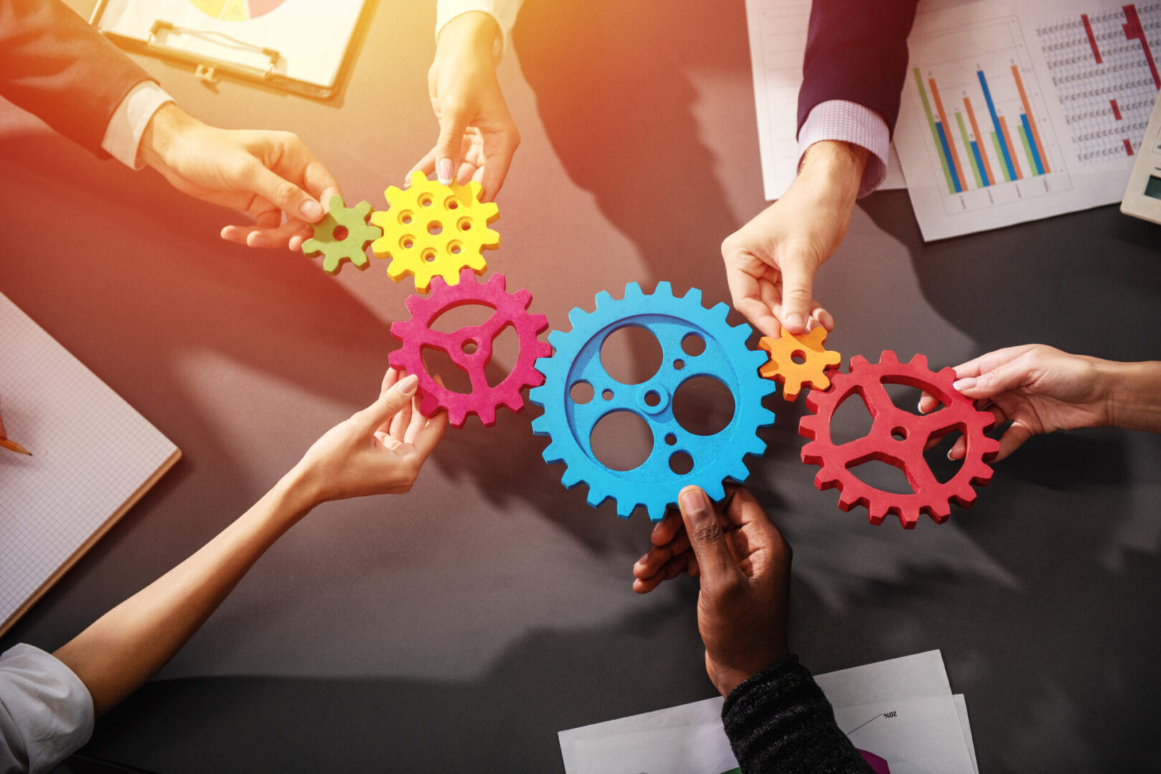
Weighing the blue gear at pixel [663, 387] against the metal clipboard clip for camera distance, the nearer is the blue gear.
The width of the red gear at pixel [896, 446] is 13 centimetres.
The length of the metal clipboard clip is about 11 centimetres.
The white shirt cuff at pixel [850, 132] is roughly 7 centimetres across.
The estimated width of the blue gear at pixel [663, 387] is 16 centimetres.
